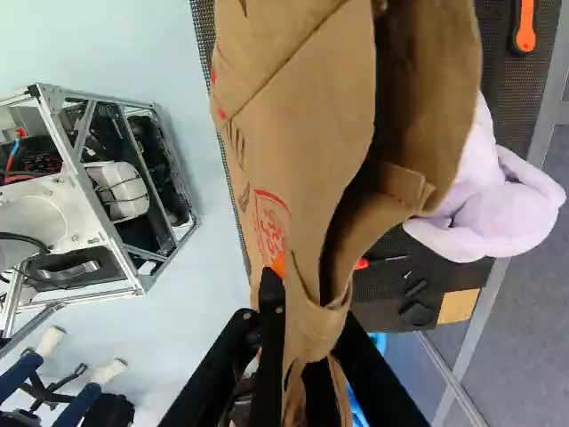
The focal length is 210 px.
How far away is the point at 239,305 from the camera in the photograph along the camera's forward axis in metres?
1.380

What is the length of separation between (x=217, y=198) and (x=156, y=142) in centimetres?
34.8

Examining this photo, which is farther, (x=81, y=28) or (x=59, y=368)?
(x=59, y=368)

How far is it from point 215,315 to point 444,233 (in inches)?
56.58

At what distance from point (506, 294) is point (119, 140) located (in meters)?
1.183

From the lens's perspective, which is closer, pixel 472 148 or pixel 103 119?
pixel 472 148

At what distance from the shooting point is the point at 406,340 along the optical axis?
3.486 ft

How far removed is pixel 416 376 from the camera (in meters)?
1.012

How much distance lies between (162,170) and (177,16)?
23.06 inches

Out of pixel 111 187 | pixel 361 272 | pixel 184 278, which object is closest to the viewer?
pixel 361 272

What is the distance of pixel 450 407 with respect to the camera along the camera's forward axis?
771mm

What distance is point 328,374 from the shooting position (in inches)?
3.67

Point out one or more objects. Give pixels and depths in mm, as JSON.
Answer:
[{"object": "pale purple plush toy", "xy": [507, 209], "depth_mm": 282}]

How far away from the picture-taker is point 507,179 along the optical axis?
1.041ft

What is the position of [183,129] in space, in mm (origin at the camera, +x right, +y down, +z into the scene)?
(-489, -415, 950)

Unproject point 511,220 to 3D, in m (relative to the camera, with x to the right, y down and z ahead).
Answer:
(0.294, -0.002, 0.279)

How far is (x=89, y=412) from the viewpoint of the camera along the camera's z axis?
1.505 metres

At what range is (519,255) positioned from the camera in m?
0.485
